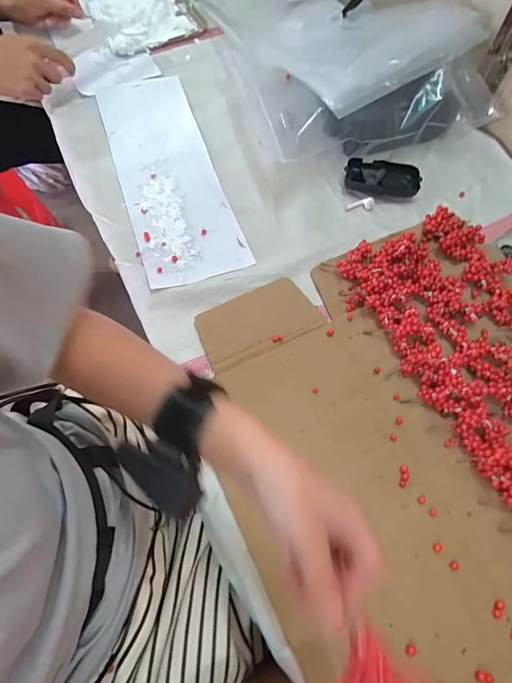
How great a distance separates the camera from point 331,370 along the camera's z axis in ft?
1.555

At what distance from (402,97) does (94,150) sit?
0.483 meters

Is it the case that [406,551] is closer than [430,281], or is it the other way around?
[406,551]

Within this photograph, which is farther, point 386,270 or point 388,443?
point 386,270

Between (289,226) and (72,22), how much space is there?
594 mm

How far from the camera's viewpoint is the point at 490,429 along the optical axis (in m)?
0.437

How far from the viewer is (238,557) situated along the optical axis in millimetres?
394

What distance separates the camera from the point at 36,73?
0.569 metres

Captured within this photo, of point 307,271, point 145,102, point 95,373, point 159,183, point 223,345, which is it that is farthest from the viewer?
point 145,102

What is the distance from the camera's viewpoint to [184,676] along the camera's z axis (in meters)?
0.367

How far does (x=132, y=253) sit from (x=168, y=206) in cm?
9.6

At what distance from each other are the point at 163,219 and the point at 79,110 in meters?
0.271

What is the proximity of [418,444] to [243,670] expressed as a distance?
29.7cm

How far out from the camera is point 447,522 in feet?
1.349

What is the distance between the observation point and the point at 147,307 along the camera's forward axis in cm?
50.7

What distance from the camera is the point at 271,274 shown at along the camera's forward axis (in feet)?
1.728

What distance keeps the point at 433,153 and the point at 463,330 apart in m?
0.329

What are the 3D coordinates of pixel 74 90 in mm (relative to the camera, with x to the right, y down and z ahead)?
(-311, -430, 668)

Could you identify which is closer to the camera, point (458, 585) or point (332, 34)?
point (458, 585)

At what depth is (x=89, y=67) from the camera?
2.281 feet

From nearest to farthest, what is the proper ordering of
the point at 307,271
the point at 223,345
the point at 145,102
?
the point at 223,345 < the point at 307,271 < the point at 145,102

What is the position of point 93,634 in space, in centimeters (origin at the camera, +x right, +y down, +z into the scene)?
(-13.7, 24.6, 32.1)

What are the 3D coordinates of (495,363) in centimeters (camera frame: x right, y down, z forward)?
(29.0, 2.7, 47.2)
